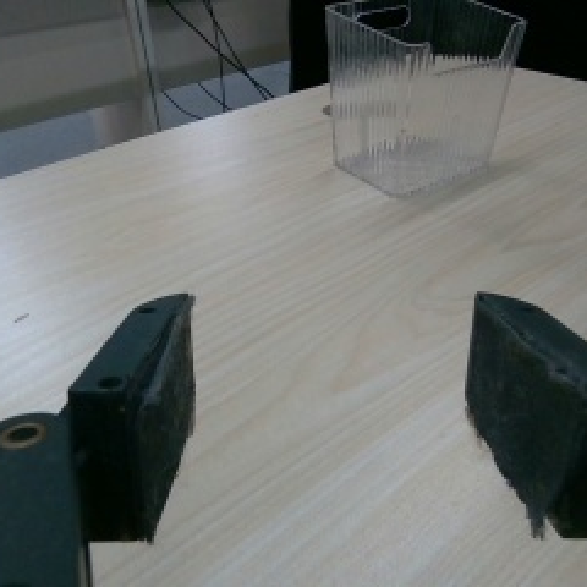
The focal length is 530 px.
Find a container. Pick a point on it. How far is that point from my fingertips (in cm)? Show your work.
Where the fingertips would meet: pixel (336, 329), depth ≈ 11.4 cm
Container: pixel (421, 94), depth ≈ 33.5 cm
Forward = object depth - fingertip depth = 33.5 - 11.4 = 22.1 cm
Right of the fingertips ≈ 7.3 cm
Down from the fingertips ≈ -13.4 cm
Straight-line distance = √(forward² + right² + down²) = √(22.1² + 7.3² + (-13.4)²) = 26.9 cm
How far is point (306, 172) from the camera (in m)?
0.420
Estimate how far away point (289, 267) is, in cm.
31.6
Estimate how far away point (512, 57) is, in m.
0.362
